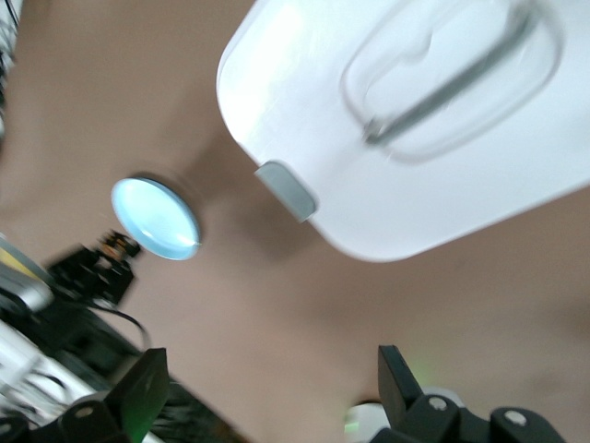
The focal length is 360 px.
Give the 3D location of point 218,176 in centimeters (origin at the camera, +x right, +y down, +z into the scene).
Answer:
(-12.6, -7.4, 56.8)

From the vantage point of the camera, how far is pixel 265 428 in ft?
3.686

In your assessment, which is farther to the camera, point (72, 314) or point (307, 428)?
point (307, 428)

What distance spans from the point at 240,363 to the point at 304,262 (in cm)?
46.2

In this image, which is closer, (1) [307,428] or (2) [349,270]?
(2) [349,270]

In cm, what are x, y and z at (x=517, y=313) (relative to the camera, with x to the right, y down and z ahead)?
(31.4, 12.8, 50.2)

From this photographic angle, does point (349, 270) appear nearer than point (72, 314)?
No

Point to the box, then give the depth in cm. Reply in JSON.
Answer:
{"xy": [415, 120], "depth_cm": 25.3}

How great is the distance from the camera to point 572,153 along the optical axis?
23.1 centimetres

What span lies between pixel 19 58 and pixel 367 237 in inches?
25.58

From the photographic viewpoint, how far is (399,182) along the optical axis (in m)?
0.286

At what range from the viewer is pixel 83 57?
1.750 feet

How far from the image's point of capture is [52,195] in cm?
79.9

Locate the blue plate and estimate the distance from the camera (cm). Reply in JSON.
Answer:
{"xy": [155, 219], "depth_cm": 69.1}

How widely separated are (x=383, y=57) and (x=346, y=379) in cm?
70.0

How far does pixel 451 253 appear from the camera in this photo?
486mm

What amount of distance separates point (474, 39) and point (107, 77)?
1.718 feet

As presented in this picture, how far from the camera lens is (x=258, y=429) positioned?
1.155 metres

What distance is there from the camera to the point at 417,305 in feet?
1.860
